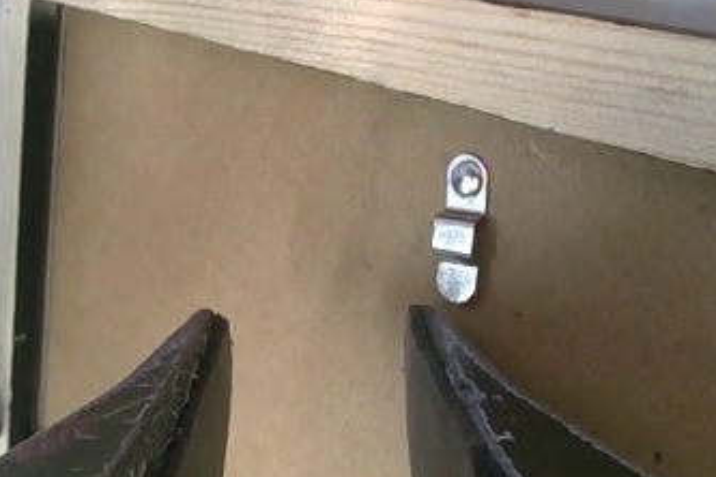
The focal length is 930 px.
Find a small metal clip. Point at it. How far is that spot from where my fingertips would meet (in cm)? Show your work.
Where the fingertips would meet: at (317, 326), depth: about 14.9 cm
Small metal clip: at (465, 179), depth: about 14.6 cm
Forward = object depth - fingertip depth = 14.6 - 14.9 = -0.3 cm
Right of the fingertips: about 2.3 cm
Down from the fingertips: about -2.3 cm
Total distance = sqrt(forward^2 + right^2 + down^2) = sqrt((-0.3)^2 + 2.3^2 + (-2.3)^2) = 3.3 cm
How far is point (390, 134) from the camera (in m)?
0.16
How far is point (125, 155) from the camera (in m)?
0.21
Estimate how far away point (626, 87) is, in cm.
11.5
